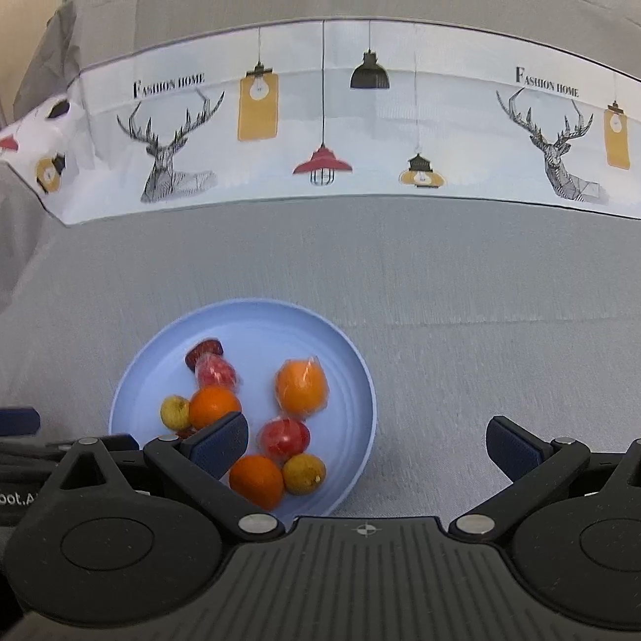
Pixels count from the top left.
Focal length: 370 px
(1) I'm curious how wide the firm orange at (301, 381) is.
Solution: 4 cm
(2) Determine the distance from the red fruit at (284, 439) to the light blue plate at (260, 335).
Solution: 11 cm
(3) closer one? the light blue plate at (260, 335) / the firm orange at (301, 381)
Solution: the firm orange
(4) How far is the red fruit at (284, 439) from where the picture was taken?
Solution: 22 cm
